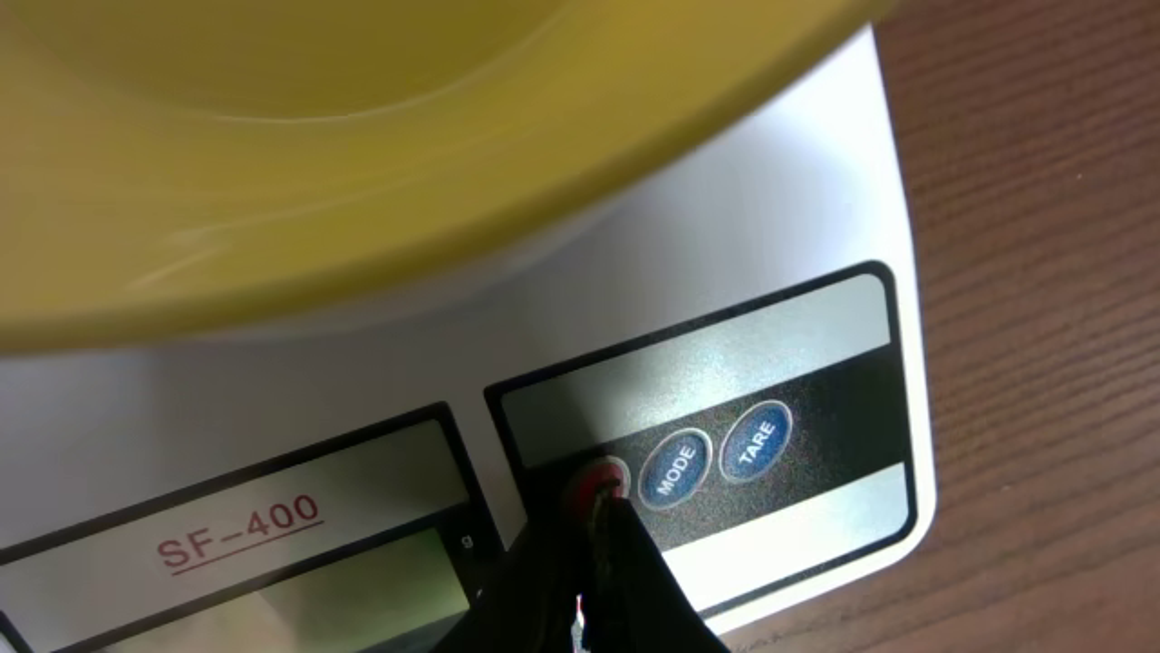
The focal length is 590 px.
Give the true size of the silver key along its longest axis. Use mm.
can't see any silver key

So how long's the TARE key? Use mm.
16

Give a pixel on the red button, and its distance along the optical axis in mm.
<599, 479>, 94 mm

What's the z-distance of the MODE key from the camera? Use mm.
97

